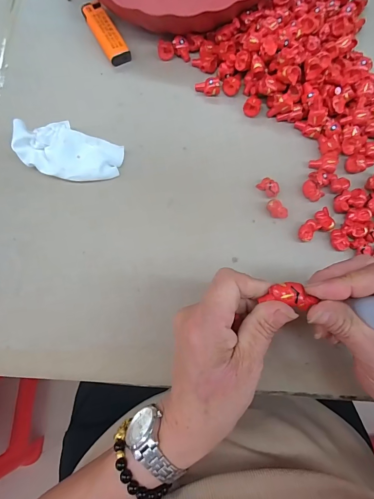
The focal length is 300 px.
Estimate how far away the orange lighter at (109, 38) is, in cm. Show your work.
Edges: (88, 3), (124, 64)
Actual size ~ 7.7 cm
Apparent size = sqrt((124 - 88)**2 + (64 - 3)**2) = 71 px
Depth = focal length * actual size / apparent size = 300 * 7.7 / 71 = 32.5 cm
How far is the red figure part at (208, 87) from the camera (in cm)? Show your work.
Edges: (194, 86), (221, 86)
Actual size ~ 2.7 cm
Apparent size = 221 - 194 = 27 px
Depth = focal length * actual size / apparent size = 300 * 2.7 / 27 = 30.0 cm
